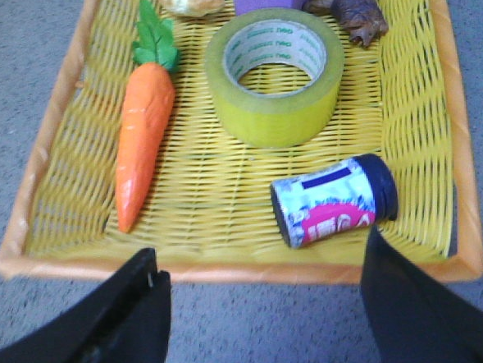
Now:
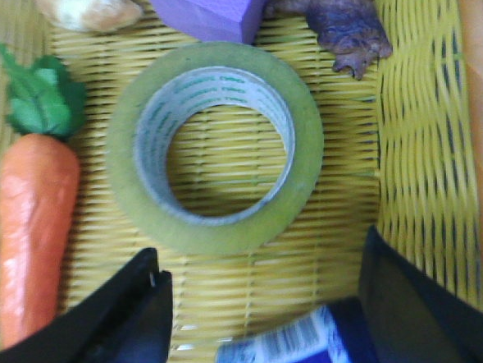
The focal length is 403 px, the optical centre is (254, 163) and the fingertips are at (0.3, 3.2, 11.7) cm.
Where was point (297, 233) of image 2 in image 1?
[324, 138]
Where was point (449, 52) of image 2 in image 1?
[422, 9]
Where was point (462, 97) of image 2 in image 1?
[431, 29]
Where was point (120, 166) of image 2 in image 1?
[213, 67]
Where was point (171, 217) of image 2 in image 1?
[246, 93]
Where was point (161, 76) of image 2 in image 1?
[241, 24]
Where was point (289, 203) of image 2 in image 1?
[322, 87]
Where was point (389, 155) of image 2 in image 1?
[388, 89]
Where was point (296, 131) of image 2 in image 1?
[327, 51]
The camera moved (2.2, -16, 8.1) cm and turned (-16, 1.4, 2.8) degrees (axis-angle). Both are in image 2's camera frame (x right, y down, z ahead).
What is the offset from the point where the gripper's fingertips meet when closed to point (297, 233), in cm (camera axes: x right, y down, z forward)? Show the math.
Match in image 1: (324, 138)
Lens distortion: small
Corrected for the turn = (324, 138) rotated by (16, -1.4, -2.8) degrees = (313, 17)
Shift in y = 17 - 233 = -216 px
Pixels from centre = 17 - 163 = -146 px
Depth = (focal length × move down - pixels from centre × move ahead) / shift = (403 × (-16) - (-146) × 8.1) / (-216) = (-6448 - (-1182.6)) / (-216) = -5265.4 / (-216) = 24.4 cm
Right of the camera = (x - centre x) × depth / focal length = (297 - 254) × 24.4 / 403 = 2.6 cm
Down from the camera = (y - centre y) × depth / focal length = (233 - 163) × 24.4 / 403 = 4.2 cm
From the fingertips = (right, down, depth) - fingertips = (2.6, 4.2, 24.4) - (0.3, 3.2, 11.7) = (2.3, 1.0, 12.7) cm
If I closed now, would that point be between the fingertips? no
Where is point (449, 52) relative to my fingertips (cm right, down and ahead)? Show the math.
Match in image 1: (422, 9)
Lens distortion: small
Corrected for the turn = (422, 9) rotated by (16, -1.4, -2.8) degrees = (426, -147)
Shift in y = -147 - 52 = -199 px
Pixels from centre = -147 - 163 = -310 px
Depth = (focal length × move down - pixels from centre × move ahead) / shift = (403 × (-16) - (-310) × 8.1) / (-199) = (-6448 - (-2511)) / (-199) = -3937 / (-199) = 19.8 cm
Right of the camera = (x - centre x) × depth / focal length = (449 - 254) × 19.8 / 403 = 9.6 cm
Down from the camera = (y - centre y) × depth / focal length = (52 - 163) × 19.8 / 403 = -5.5 cm
From the fingertips = (right, down, depth) - fingertips = (9.6, -5.5, 19.8) - (0.3, 3.2, 11.7) = (9.3, -8.7, 8.1) cm
If I closed now, would that point be between the fingertips? no
